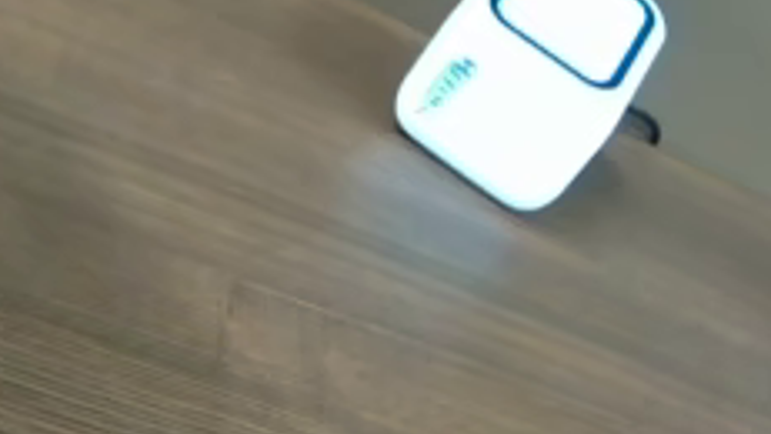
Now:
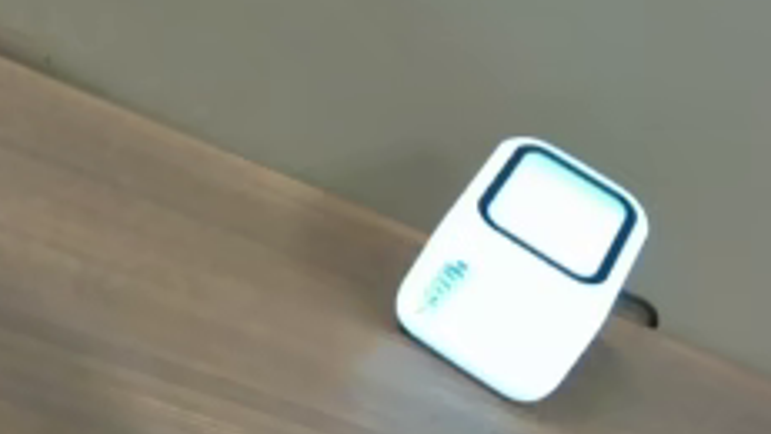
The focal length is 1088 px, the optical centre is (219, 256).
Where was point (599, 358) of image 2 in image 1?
[599, 172]
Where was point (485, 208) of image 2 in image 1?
[496, 3]
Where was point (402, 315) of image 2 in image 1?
[401, 115]
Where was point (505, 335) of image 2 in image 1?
[508, 141]
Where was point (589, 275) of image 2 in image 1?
[601, 80]
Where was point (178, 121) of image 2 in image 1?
out of view
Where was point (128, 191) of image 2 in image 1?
out of view
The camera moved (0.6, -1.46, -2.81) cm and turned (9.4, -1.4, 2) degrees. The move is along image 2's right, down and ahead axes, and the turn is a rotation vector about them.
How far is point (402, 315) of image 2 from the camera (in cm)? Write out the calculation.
Same point in image 1: (401, 115)
Lens distortion: small
Without the rotation = (401, 115) rotated by (-9.4, 1.4, -2) degrees = (425, 287)
Disparity in y = 287 - 315 = -28 px
Pixels from centre = 287 - 256 = 31 px
Depth = (focal length * move down - pixels from centre * move ahead) / disparity = (1088 * (-1.46) - 31 * (-2.81)) / (-28) = (-1588.48 - (-87.11)) / (-28) = -1501.37 / (-28) = 53.6 cm
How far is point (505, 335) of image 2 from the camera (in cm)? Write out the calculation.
Same point in image 1: (508, 141)
Lens distortion: small
Without the rotation = (508, 141) rotated by (-9.4, 1.4, -2) degrees = (534, 309)
Disparity in x = 534 - 505 = 29 px
Pixels from centre = 534 - 219 = 315 px
Depth = (focal length * move right - pixels from centre * move ahead) / disparity = (1088 * 0.6 - 315 * (-2.81)) / 29 = (652.8 - (-885.15)) / 29 = 1537.95 / 29 = 53.0 cm
